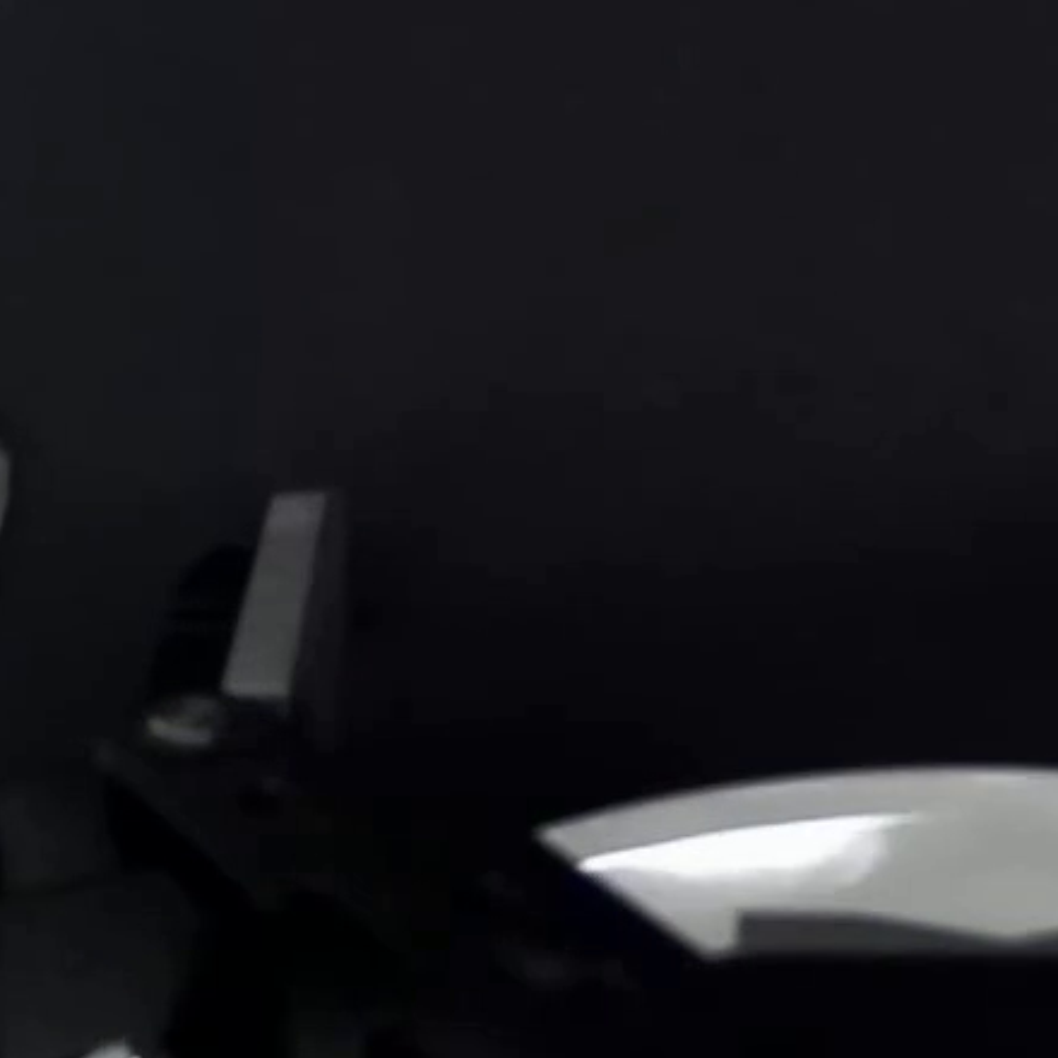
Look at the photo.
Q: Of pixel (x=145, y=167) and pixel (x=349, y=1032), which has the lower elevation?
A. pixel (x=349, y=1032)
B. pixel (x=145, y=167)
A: B
